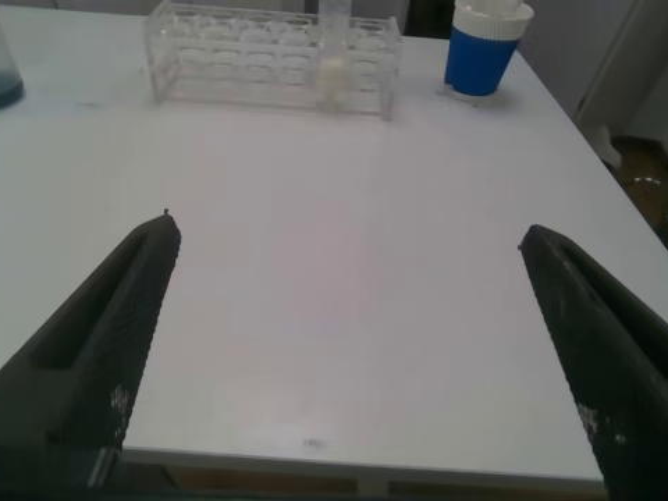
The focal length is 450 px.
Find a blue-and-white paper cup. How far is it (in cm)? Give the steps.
Position in the image: (487, 34)
Opposite edges: (450, 43), (513, 53)
Apparent span = √((513 - 450)² + (53 - 43)²) = 64 px
Real span ≈ 6.4 cm
Distance from the camera = focal length × real span / apparent span = 450 × 6.4 / 64 = 45.0 cm
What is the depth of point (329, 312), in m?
0.278
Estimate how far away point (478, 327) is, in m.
0.275
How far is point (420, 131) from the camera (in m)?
0.437
